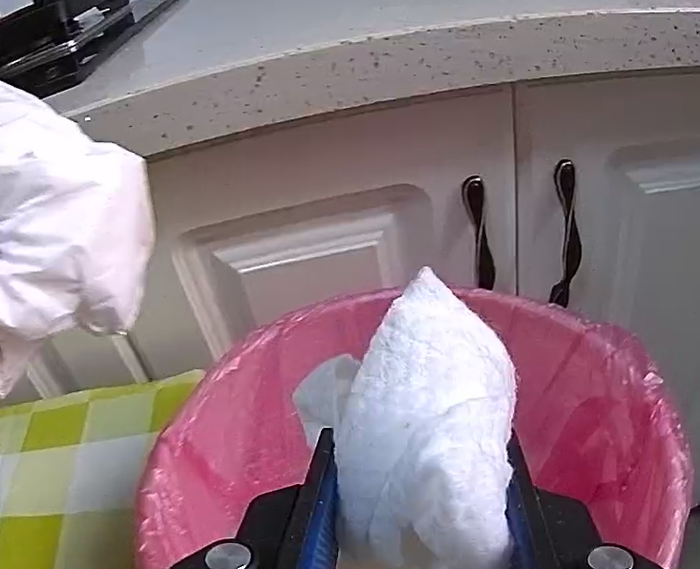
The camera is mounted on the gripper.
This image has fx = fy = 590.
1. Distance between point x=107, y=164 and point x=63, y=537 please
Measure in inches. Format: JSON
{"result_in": 10.9}
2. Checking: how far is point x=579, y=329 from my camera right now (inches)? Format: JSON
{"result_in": 10.8}
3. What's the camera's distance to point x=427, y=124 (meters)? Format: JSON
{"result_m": 0.347}
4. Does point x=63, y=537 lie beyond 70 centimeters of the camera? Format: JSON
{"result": false}
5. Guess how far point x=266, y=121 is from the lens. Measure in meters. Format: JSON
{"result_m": 0.307}
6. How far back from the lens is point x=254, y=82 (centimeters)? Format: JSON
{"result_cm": 29.3}
